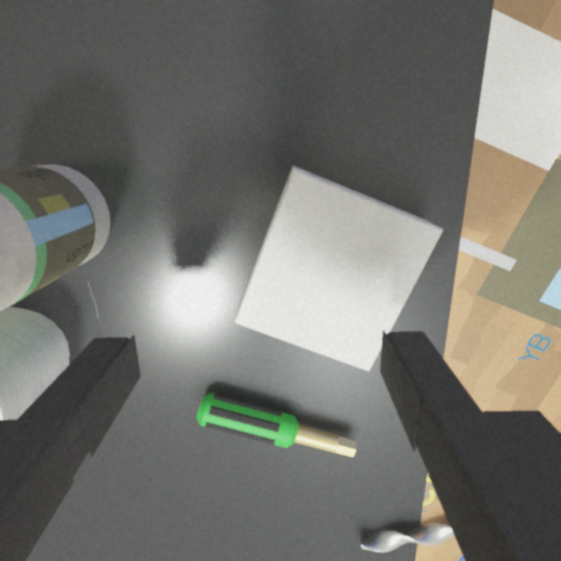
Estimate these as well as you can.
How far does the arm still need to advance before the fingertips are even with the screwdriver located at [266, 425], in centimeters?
~4cm
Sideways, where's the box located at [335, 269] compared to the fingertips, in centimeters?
Right 3cm
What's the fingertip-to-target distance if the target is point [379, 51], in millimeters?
~126mm
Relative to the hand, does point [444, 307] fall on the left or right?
Right
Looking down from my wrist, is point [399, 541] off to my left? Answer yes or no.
No
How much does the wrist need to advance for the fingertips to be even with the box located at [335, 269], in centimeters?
~3cm
